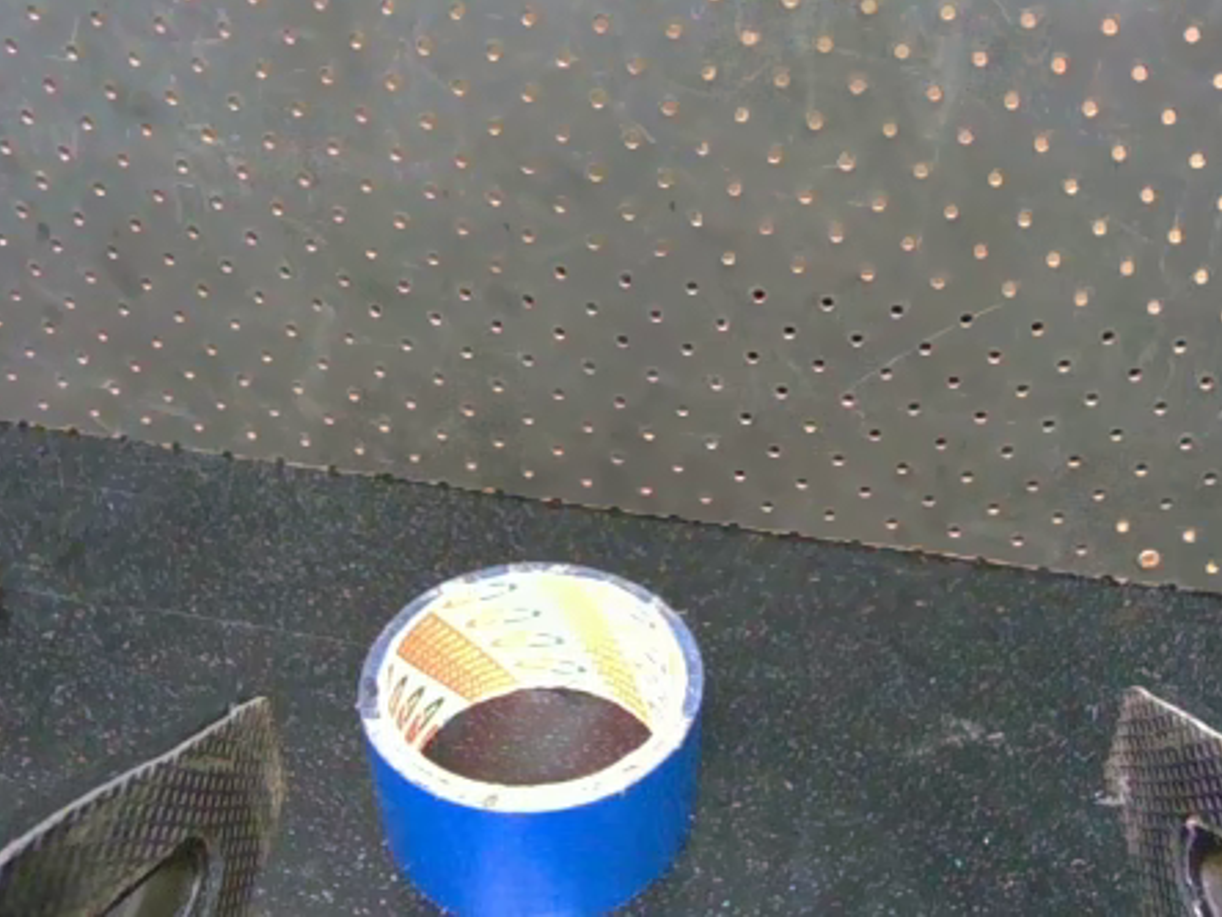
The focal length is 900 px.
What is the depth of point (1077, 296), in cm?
32.3
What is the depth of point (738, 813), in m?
0.266
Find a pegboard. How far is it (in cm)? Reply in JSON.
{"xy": [1011, 251], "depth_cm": 32.0}
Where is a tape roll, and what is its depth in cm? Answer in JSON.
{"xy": [532, 667], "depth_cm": 29.5}
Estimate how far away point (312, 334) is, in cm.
37.8
